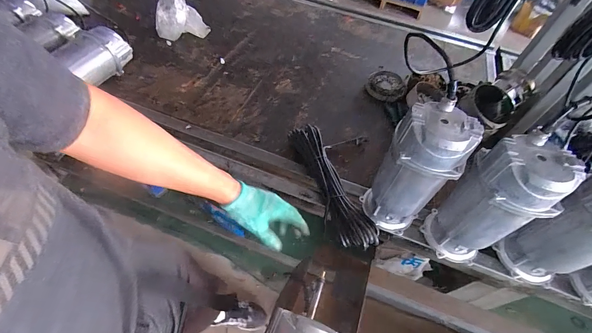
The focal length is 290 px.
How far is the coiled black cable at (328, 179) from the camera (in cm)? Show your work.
Opposite edges: (294, 128), (366, 249)
True size ≈ 35.3 cm
Apparent size = √((366 − 294)² + (249 − 128)²) = 141 px
Depth = focal length × true size / apparent size = 290 × 35.3 / 141 = 72.6 cm
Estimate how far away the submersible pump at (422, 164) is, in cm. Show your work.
Opposite edges: (454, 102), (382, 229)
True size ≈ 30.5 cm
Apparent size = √((454 − 382)² + (229 − 102)²) = 146 px
Depth = focal length × true size / apparent size = 290 × 30.5 / 146 = 60.6 cm
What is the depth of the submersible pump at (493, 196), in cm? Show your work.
Opposite edges: (432, 249), (568, 150)
True size ≈ 33.2 cm
Apparent size = √((568 − 432)² + (249 − 150)²) = 168 px
Depth = focal length × true size / apparent size = 290 × 33.2 / 168 = 57.3 cm
